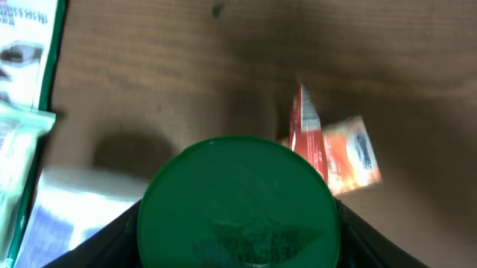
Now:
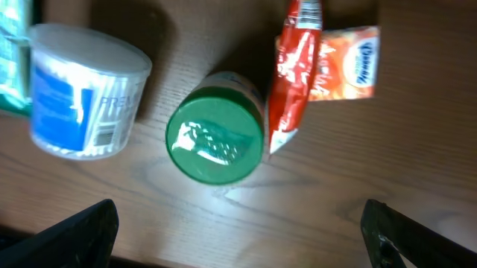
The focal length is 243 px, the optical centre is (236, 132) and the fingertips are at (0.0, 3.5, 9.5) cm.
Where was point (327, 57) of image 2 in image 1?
[331, 152]
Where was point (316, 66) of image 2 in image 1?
[326, 163]
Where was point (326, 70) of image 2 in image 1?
[334, 164]
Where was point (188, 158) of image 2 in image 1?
out of view
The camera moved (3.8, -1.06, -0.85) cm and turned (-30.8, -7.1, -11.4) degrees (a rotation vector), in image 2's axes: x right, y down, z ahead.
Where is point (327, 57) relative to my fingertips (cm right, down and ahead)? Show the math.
Match in image 1: (331, 152)
Lens distortion: small
With the camera's turn undone = (331, 152) rotated by (30.8, 7.1, 11.4) degrees = (386, 37)
Parallax in x = 386 − 327 = 59 px
Pixels from centre = 386 − 236 = 150 px
Depth = (focal length × move right − pixels from centre × move ahead) ÷ parallax = (243 × 3.8 − 150 × (-0.85)) ÷ 59 = (923.4 − (-127.5)) ÷ 59 = 1050.9 ÷ 59 = 17.8 cm
Right of the camera = (x − centre x) × depth ÷ focal length = (327 − 236) × 17.8 ÷ 243 = 6.7 cm
Down from the camera = (y − centre y) × depth ÷ focal length = (57 − 132) × 17.8 ÷ 243 = -5.5 cm
From the fingertips = (right, down, depth) − fingertips = (6.7, -5.5, 17.8) − (0.0, 3.5, 9.5) = (6.7, -9.0, 8.3) cm
Is that point where the fingertips would close? no
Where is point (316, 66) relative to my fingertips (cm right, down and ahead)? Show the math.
Match in image 1: (326, 163)
Lens distortion: small
With the camera's turn undone = (326, 163) rotated by (30.8, 7.1, 11.4) degrees = (374, 49)
Parallax in x = 374 − 316 = 58 px
Pixels from centre = 374 − 236 = 138 px
Depth = (focal length × move right − pixels from centre × move ahead) ÷ parallax = (243 × 3.8 − 138 × (-0.85)) ÷ 58 = (923.4 − (-117.3)) ÷ 58 = 1040.7 ÷ 58 = 17.9 cm
Right of the camera = (x − centre x) × depth ÷ focal length = (316 − 236) × 17.9 ÷ 243 = 5.9 cm
Down from the camera = (y − centre y) × depth ÷ focal length = (66 − 132) × 17.9 ÷ 243 = -4.9 cm
From the fingertips = (right, down, depth) − fingertips = (5.9, -4.9, 17.9) − (0.0, 3.5, 9.5) = (5.9, -8.4, 8.4) cm
Is that point where the fingertips would close? no
